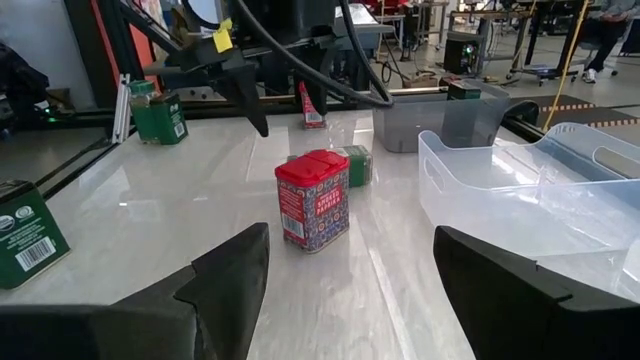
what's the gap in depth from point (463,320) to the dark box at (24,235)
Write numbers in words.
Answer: twenty centimetres
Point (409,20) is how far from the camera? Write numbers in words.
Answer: three hundred eighty-four centimetres
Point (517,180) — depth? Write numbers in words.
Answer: forty-one centimetres
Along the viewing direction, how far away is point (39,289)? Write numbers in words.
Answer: twenty-seven centimetres
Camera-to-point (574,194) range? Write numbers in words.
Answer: twenty-eight centimetres
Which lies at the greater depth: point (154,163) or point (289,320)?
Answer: point (154,163)
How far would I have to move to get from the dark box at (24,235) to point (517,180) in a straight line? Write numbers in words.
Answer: fifty-three centimetres
